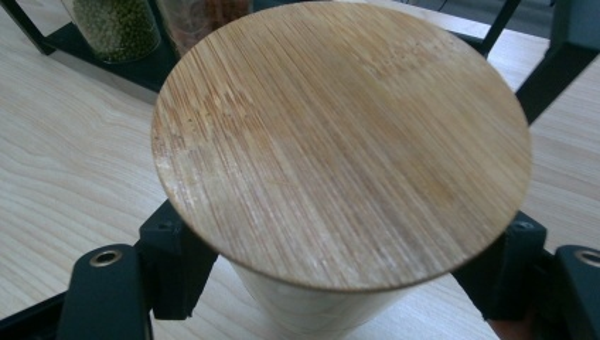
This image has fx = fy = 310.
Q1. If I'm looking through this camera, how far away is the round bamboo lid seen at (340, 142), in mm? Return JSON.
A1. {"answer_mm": 63}

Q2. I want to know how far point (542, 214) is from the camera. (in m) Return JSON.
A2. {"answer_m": 0.210}

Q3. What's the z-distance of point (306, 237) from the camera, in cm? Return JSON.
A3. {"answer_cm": 5.3}

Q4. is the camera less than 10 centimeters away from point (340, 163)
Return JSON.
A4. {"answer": true}

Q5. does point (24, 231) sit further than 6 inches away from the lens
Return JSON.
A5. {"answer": true}

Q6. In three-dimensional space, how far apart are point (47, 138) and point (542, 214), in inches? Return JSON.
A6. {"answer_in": 14.9}

